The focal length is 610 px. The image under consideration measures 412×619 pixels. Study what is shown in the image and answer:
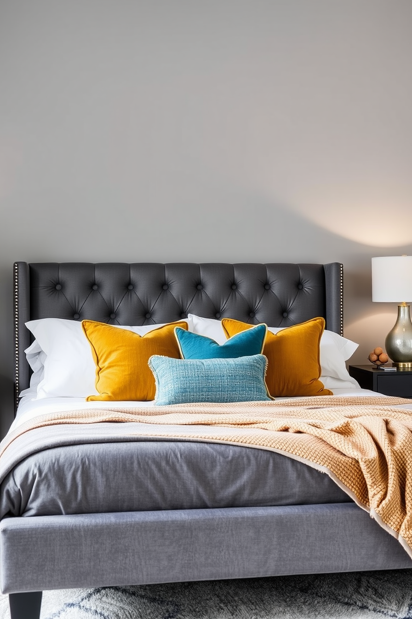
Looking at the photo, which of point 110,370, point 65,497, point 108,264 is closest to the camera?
point 65,497

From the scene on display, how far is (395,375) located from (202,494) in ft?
6.10

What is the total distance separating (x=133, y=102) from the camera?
11.3 ft

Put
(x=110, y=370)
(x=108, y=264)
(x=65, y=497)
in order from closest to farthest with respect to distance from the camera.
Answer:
(x=65, y=497) < (x=110, y=370) < (x=108, y=264)

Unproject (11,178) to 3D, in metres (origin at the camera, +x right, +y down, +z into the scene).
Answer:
(-1.06, -0.71, 3.32)

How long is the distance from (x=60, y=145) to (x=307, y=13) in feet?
5.37

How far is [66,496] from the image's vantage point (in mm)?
1585

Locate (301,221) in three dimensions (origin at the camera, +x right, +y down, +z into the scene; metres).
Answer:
(0.56, -0.52, 3.59)

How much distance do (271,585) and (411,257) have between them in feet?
6.37

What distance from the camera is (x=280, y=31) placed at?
358cm

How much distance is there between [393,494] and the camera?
1617 millimetres

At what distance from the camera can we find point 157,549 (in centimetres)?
157

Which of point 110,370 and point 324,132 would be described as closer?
point 110,370

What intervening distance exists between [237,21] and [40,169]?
4.64 ft

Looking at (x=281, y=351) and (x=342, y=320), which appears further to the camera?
(x=342, y=320)

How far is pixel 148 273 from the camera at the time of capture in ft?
10.8

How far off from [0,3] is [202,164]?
138 centimetres

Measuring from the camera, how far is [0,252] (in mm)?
3311

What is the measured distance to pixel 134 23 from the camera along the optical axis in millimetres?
3436

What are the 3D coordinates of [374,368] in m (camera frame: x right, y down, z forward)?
(0.92, 0.32, 3.32)

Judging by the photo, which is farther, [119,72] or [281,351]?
[119,72]

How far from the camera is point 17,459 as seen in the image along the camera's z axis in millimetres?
1605

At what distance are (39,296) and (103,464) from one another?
69.6 inches
